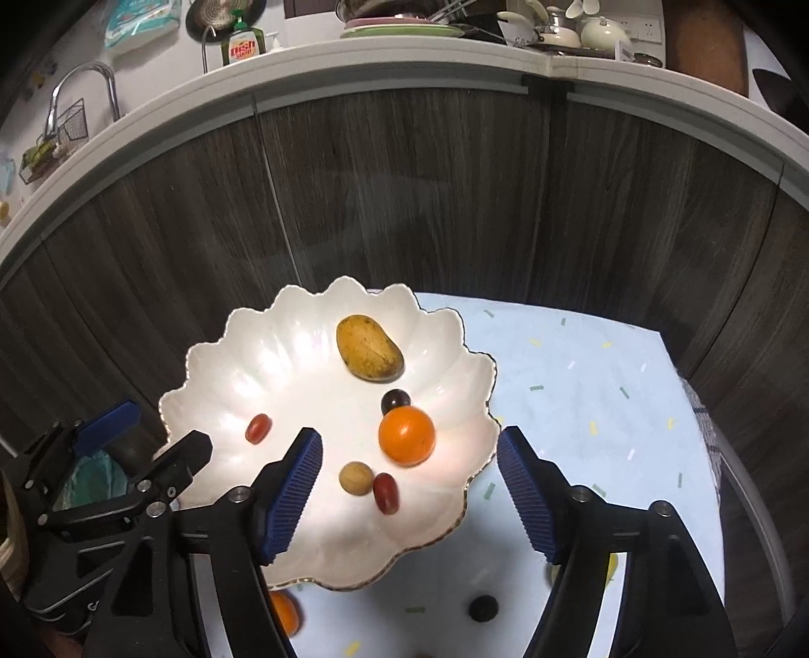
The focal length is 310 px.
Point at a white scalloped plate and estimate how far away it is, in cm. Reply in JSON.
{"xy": [228, 365], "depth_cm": 27.9}
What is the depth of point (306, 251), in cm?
41.5
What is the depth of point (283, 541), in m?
0.072
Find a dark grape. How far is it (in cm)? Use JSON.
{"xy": [483, 608], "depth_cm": 15.3}
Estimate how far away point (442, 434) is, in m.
0.245
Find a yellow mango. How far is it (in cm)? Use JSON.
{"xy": [369, 347], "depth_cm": 28.1}
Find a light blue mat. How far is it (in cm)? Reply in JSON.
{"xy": [582, 395], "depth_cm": 27.3}
